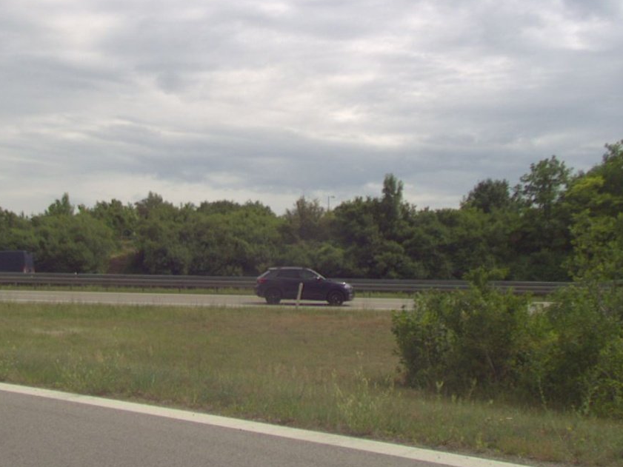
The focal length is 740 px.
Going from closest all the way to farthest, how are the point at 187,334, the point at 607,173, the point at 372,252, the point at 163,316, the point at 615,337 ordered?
the point at 615,337, the point at 187,334, the point at 163,316, the point at 372,252, the point at 607,173

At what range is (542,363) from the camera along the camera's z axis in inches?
510

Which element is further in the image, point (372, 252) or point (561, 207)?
point (561, 207)

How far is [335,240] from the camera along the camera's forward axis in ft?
202

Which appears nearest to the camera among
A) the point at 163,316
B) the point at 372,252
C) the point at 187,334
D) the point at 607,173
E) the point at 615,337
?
the point at 615,337

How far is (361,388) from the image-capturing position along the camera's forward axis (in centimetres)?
1402

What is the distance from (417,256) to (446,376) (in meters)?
46.6

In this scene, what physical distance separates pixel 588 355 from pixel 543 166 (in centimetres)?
5287

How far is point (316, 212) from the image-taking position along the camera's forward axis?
64171 mm

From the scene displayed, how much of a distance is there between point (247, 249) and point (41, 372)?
4912 cm

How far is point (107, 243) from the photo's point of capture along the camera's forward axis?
60187 millimetres

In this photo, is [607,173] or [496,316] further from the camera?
[607,173]

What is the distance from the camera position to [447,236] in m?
60.9

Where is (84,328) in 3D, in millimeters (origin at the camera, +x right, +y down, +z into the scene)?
(-6744, 2780, 21263)

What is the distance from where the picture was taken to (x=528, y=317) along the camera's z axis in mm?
13647

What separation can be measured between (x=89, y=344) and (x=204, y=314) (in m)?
8.48

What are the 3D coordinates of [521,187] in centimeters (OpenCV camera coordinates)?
(1651, -352, 6331)

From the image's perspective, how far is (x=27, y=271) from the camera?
46784mm

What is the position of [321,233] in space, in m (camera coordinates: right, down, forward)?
(0.71, 0.02, 64.08)

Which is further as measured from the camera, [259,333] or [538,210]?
[538,210]

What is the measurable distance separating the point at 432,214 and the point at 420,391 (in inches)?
1959

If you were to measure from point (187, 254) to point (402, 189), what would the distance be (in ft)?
60.5

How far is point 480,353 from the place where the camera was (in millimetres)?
13780
